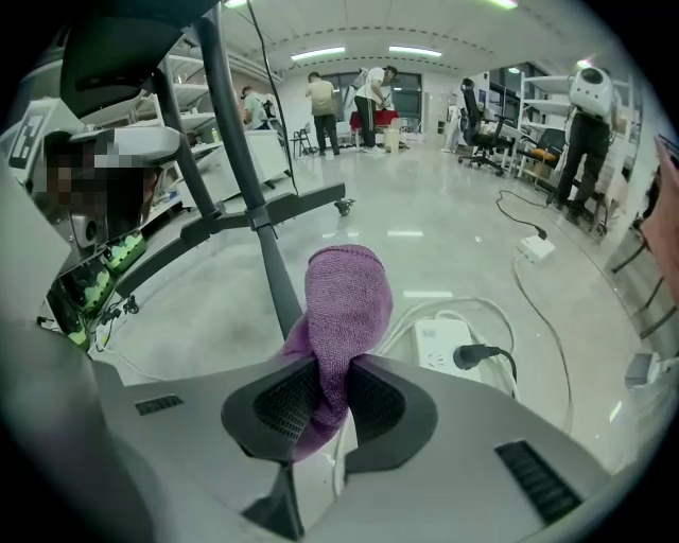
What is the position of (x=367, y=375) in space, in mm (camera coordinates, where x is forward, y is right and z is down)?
(77, 17, 56)

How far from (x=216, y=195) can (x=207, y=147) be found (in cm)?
104.3

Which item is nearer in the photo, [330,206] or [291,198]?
[291,198]

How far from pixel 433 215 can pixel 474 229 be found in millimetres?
157

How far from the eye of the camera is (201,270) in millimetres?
440

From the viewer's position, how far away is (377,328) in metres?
0.10

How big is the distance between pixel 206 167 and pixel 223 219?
1140mm

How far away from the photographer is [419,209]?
0.57 metres

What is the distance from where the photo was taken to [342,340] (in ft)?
0.30

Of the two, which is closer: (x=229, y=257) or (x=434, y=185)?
(x=229, y=257)

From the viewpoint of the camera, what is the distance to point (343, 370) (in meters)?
0.09

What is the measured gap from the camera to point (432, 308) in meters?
0.27

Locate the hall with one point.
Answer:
(371, 95)

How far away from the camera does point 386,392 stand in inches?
2.51

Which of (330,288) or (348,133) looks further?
(348,133)

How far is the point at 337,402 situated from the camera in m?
0.09

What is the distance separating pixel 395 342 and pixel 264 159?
4.268 ft

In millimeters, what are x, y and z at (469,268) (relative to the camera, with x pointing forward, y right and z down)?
(329, 328, -9)
